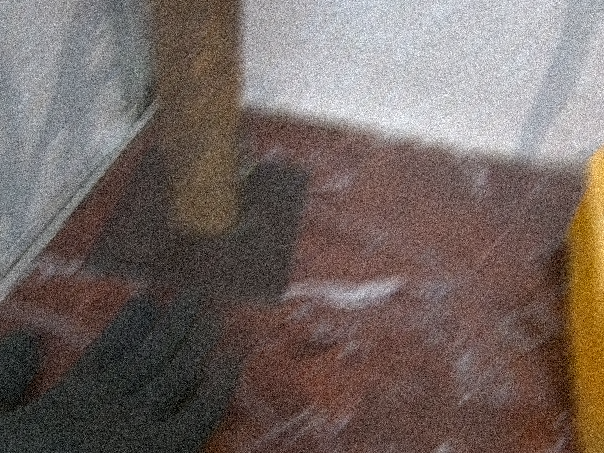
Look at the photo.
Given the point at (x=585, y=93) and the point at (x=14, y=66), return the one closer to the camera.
the point at (x=14, y=66)
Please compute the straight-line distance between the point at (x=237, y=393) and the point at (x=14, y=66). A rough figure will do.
0.30 metres
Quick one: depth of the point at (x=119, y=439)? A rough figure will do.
0.23 metres
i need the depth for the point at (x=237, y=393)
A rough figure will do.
0.30 metres
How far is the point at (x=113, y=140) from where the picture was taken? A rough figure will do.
0.52 metres
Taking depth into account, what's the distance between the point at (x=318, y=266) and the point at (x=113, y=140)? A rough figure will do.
0.28 metres
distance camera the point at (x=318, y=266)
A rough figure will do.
0.37 metres
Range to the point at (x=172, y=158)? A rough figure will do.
0.34 metres
